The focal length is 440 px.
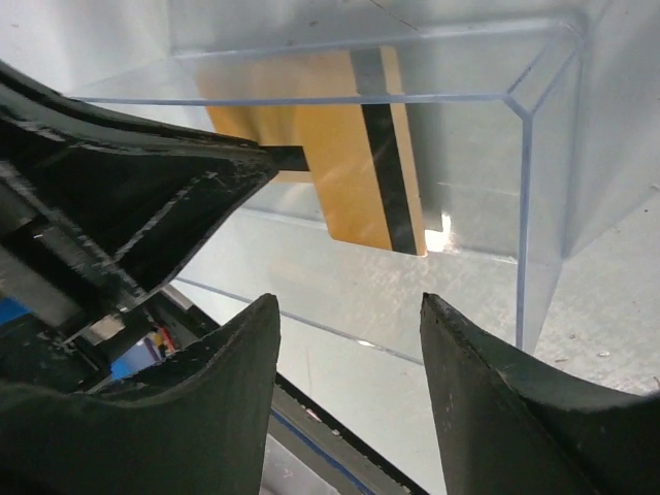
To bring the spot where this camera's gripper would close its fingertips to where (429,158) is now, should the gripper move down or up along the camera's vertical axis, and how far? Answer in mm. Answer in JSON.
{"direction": "up", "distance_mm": 53}

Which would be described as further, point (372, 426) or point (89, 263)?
point (372, 426)

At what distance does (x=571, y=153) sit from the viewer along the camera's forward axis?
5.60 inches

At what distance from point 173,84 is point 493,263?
18.7cm

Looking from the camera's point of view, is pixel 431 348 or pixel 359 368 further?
pixel 359 368

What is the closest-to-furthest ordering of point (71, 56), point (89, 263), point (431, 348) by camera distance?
point (431, 348) → point (89, 263) → point (71, 56)

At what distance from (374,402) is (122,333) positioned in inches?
9.81

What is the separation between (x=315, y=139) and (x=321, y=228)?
0.061m

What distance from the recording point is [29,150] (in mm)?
136

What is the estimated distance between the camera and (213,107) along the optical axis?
0.225 meters

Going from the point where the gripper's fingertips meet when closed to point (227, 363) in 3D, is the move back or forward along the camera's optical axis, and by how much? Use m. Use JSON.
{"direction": "back", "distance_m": 0.062}

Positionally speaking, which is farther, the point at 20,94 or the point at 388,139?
the point at 388,139

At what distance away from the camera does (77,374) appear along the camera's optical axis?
14.92 inches

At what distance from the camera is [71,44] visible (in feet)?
0.900

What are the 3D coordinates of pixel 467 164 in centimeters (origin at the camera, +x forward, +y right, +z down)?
(16.7, 5.3, -3.2)

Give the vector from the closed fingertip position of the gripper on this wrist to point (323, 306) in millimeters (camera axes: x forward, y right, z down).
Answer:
(134, -11, 20)

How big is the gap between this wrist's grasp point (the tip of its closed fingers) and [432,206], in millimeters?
64

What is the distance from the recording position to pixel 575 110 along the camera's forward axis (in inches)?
5.29

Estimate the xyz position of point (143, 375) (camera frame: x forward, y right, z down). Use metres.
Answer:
(0.082, -0.034, 0.023)

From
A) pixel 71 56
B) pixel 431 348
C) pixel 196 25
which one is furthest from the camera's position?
pixel 71 56

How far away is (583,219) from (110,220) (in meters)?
0.170

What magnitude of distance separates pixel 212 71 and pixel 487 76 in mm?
134

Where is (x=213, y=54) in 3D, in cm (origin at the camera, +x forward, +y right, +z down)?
(21.0, -5.4, -9.1)

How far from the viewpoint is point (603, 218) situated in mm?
148

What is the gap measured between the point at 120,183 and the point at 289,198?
0.096 metres

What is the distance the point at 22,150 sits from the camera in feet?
0.441

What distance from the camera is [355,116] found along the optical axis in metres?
0.170
